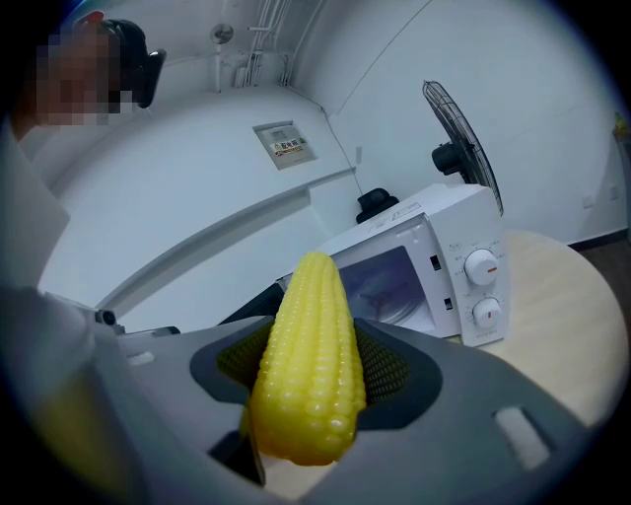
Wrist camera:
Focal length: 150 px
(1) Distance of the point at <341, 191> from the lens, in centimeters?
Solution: Roughly 142.7 centimeters.
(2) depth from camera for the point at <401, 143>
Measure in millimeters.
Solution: Roughly 1067 millimeters.
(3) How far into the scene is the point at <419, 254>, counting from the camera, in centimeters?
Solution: Roughly 18.7 centimeters.
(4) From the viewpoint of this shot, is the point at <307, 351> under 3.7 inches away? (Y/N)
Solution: Y.
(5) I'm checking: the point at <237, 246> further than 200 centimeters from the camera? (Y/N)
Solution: N.
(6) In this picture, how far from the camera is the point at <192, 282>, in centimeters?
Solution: Roughly 90.9 centimeters.
